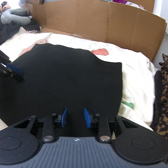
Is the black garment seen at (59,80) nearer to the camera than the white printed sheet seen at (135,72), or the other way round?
Going with the black garment.
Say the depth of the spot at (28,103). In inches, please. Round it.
It's roughly 7in from the lens.
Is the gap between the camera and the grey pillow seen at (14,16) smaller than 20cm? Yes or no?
No
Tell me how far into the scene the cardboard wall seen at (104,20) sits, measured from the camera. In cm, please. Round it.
Roughly 36cm from the viewpoint.
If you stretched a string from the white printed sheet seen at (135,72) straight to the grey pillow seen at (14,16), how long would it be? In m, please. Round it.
About 0.80m.
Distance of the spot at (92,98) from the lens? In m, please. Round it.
Close to 0.18m.
